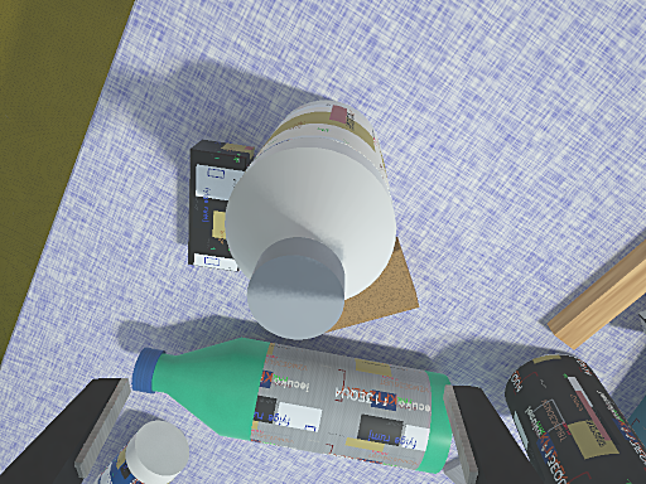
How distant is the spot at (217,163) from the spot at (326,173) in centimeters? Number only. 12.6
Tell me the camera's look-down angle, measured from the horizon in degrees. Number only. 65
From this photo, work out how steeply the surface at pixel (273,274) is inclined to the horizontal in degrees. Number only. 0
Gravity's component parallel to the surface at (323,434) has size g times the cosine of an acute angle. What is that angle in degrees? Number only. 83
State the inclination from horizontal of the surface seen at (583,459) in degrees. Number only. 90
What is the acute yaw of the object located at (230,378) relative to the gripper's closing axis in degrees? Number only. 9
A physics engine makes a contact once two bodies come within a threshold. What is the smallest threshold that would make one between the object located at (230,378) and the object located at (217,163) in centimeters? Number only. 5.4
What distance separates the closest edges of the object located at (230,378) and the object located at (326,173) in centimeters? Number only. 9.6
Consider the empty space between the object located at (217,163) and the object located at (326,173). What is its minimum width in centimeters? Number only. 1.0
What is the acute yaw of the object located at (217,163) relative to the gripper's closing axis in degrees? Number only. 83
